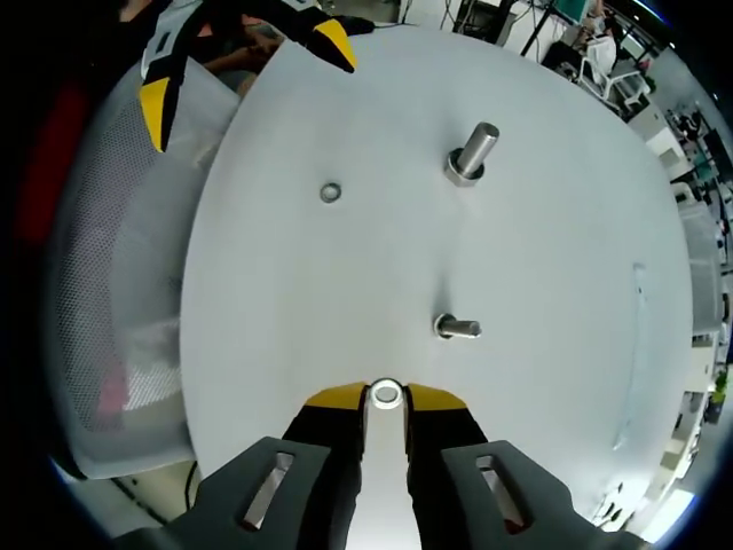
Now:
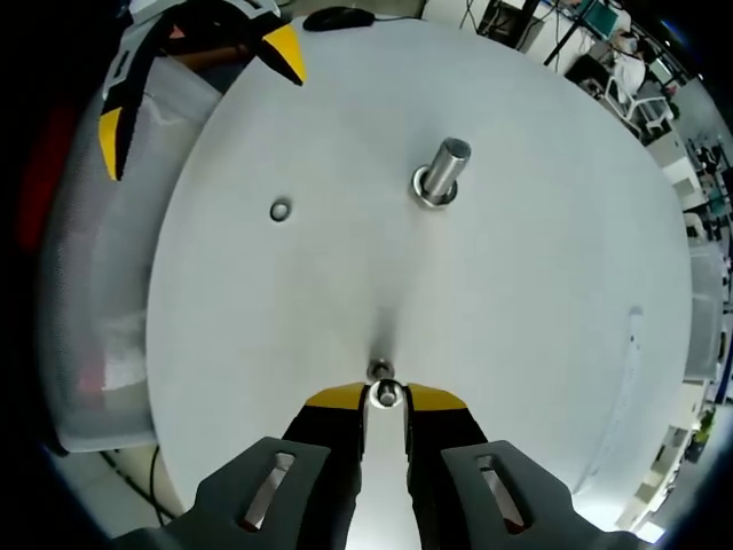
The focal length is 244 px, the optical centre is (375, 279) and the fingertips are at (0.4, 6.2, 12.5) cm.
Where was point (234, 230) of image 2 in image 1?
[282, 214]
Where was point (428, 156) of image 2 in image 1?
[458, 139]
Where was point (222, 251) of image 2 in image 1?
[271, 235]
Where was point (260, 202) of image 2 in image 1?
[308, 184]
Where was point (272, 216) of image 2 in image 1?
[322, 198]
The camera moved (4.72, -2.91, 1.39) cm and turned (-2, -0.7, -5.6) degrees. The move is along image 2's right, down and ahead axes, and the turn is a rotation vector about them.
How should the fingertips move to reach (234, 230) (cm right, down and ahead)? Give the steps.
In image 1: (282, 214)
Lens distortion: too large to triangulate
Depth: about 17.5 cm
Right of the camera: about -11.7 cm
Down from the camera: about -4.0 cm
From the fingertips = (right, down, depth) - fingertips = (-11.7, -4.0, 17.5) - (0.4, 6.2, 12.5) = (-12.1, -10.2, 5.0) cm
If I closed now, would that point be between the fingertips? no
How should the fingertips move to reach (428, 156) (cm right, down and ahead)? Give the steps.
In image 1: (458, 139)
Lens distortion: too large to triangulate
Depth: about 18.9 cm
Right of the camera: about 4.7 cm
Down from the camera: about -10.7 cm
From the fingertips = (right, down, depth) - fingertips = (4.7, -10.7, 18.9) - (0.4, 6.2, 12.5) = (4.3, -16.9, 6.4) cm
If I closed now, would that point be between the fingertips? no
